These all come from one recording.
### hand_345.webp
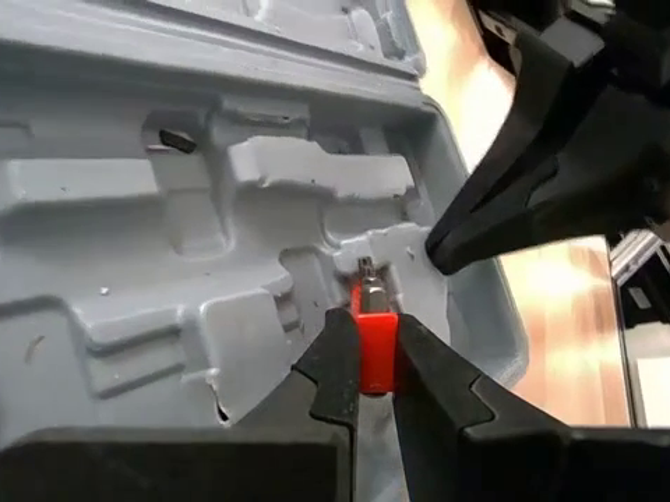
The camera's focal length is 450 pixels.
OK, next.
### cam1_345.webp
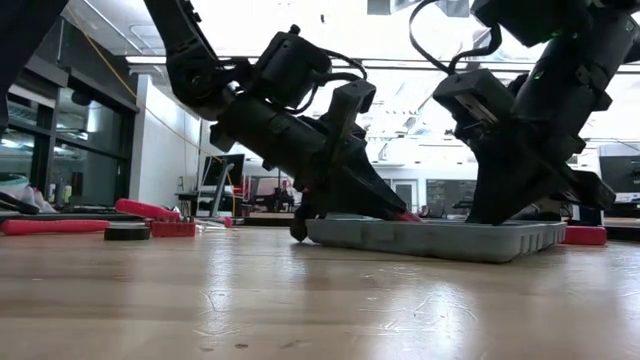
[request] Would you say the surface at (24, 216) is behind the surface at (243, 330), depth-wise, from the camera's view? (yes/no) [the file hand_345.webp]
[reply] no
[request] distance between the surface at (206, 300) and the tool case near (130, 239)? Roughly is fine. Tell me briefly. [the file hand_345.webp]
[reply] About 2 cm.
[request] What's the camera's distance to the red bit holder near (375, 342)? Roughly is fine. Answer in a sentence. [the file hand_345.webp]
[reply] It's roughly 10 cm from the lens.
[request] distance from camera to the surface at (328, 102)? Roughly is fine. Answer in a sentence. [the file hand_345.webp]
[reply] It's about 15 cm away.
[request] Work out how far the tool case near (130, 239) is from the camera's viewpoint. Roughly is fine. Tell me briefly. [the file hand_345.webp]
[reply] Approximately 10 cm.
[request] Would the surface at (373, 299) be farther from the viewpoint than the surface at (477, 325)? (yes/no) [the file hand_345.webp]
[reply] no
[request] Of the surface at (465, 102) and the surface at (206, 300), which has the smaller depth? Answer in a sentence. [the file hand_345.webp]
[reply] The surface at (206, 300) is closer.
